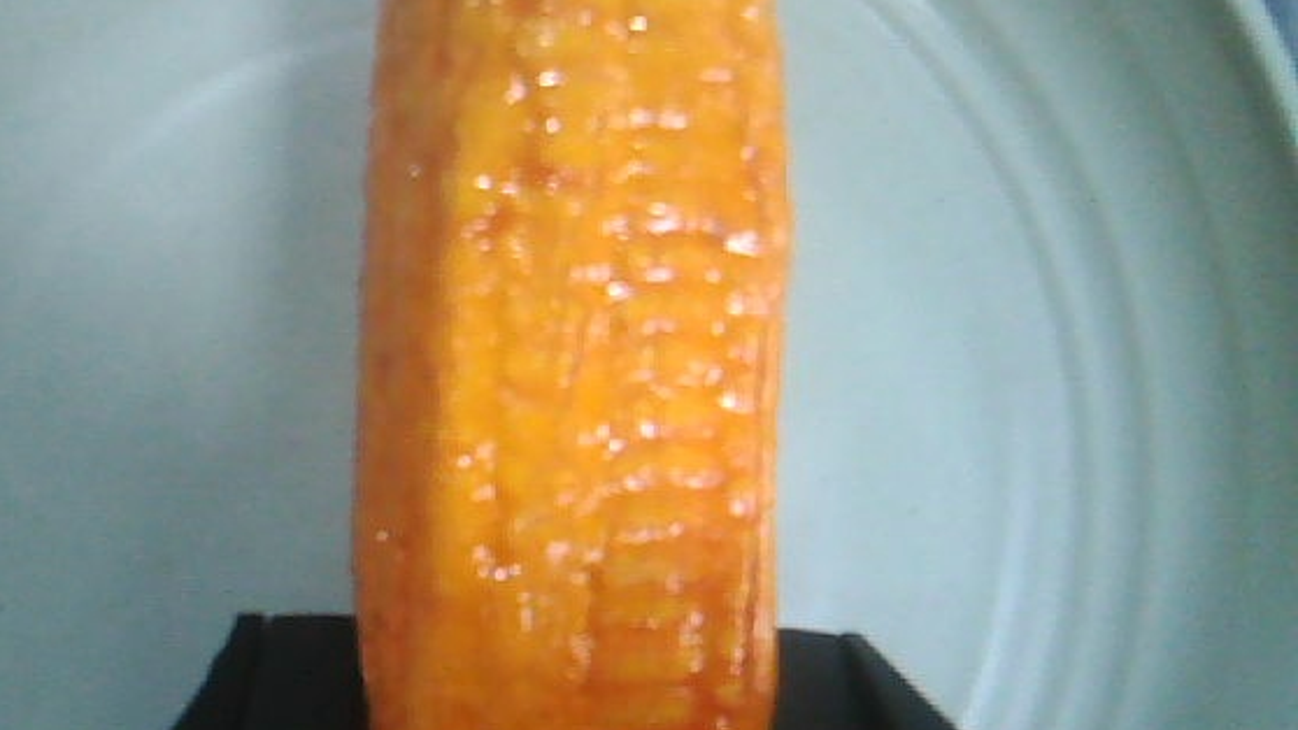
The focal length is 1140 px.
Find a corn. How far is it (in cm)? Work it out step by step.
Position in the image: (582, 215)
Endpoints: (358, 491), (772, 505)
Apparent size = √((772 - 358)² + (505 - 491)²) = 414 px
Real size ≈ 3.4 cm
Distance from the camera = focal length × real size / apparent size = 1140 × 3.4 / 414 = 9.4 cm
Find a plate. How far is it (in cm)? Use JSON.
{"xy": [84, 149], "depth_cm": 12.0}
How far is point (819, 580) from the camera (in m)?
0.143
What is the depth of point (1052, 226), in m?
0.142
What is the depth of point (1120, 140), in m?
0.136
